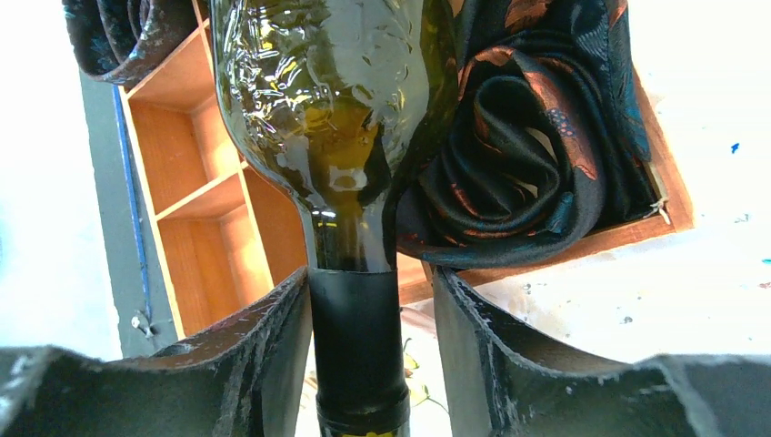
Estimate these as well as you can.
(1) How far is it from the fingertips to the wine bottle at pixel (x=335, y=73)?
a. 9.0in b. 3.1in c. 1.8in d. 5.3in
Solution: b.
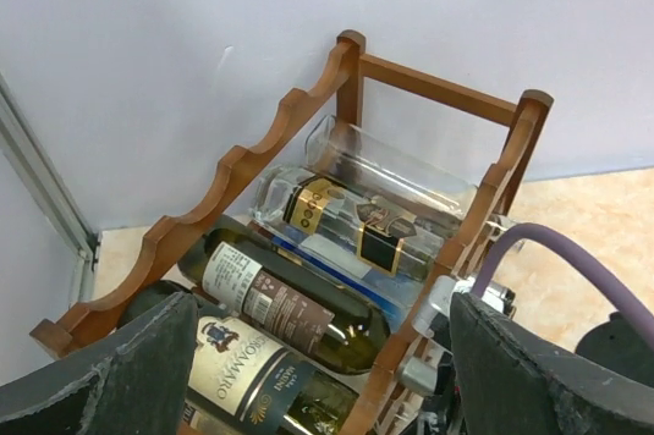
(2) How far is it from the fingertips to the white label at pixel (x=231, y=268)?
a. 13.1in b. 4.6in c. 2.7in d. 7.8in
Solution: a.
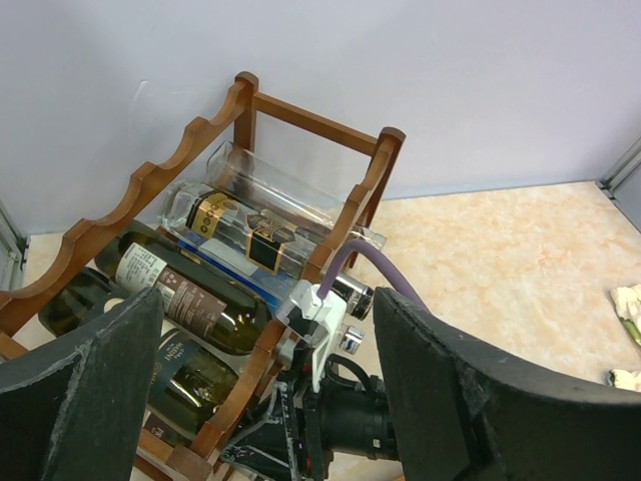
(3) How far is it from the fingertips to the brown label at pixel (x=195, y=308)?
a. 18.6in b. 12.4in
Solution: b.
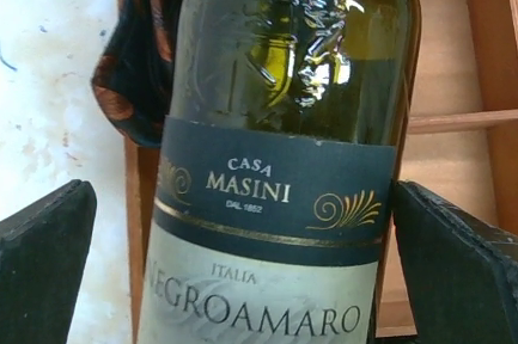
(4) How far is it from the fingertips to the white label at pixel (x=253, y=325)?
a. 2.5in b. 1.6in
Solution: b.
